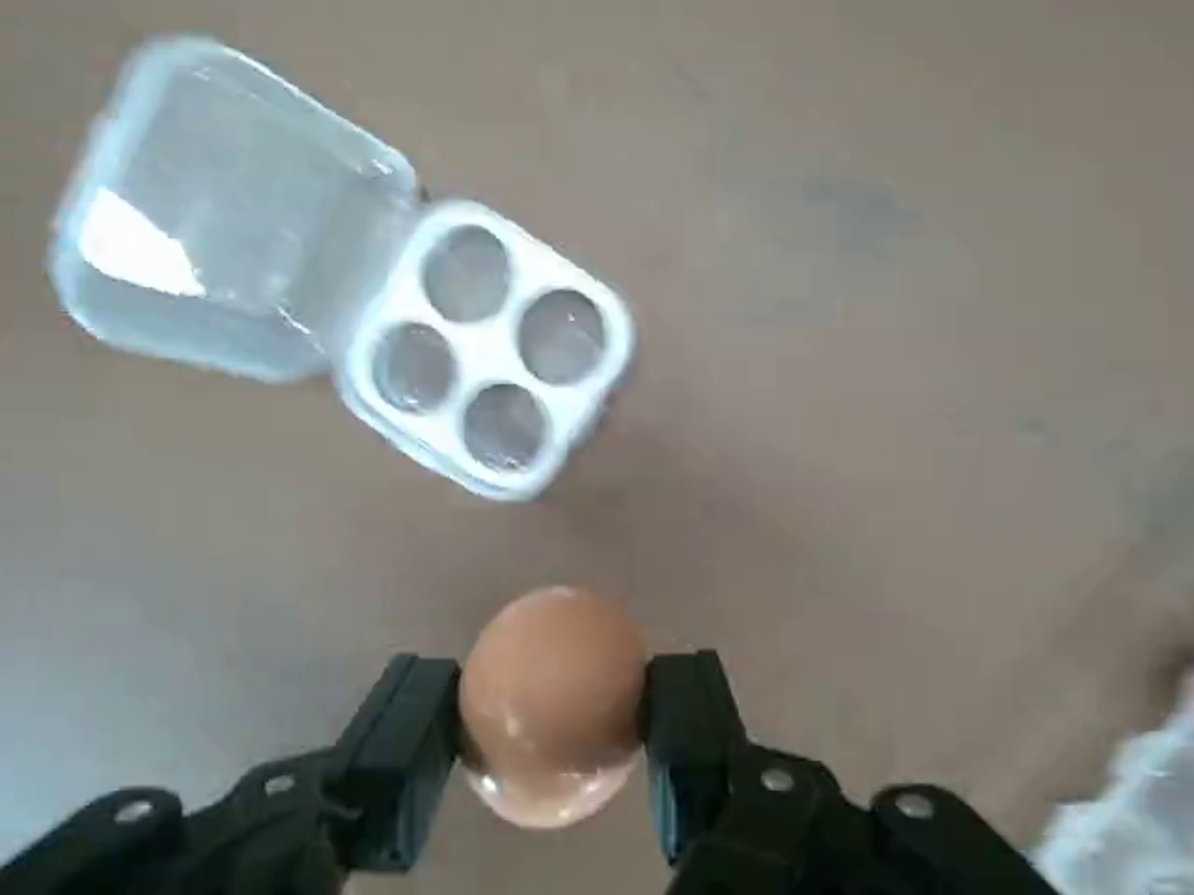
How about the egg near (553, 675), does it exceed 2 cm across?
Yes.
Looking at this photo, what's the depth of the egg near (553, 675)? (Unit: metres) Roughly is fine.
0.12 m from the camera.
